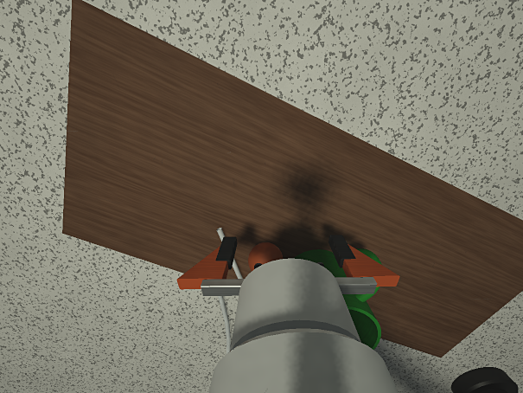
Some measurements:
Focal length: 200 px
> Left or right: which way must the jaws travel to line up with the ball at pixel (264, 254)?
left
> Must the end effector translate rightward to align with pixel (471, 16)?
yes
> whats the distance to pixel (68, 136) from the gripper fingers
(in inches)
9.1 in
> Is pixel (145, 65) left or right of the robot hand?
left
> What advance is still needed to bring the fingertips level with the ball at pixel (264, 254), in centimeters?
2.8 cm
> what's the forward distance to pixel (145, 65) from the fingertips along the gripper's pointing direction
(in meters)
0.075 m
